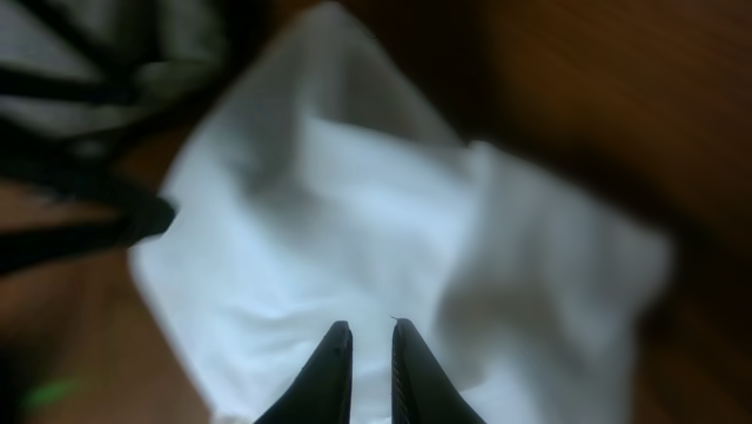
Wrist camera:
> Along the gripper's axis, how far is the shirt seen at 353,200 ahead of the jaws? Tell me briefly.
Estimated 8.9 cm.
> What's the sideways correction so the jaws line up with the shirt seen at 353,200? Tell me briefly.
Looks like 0.9 cm left.
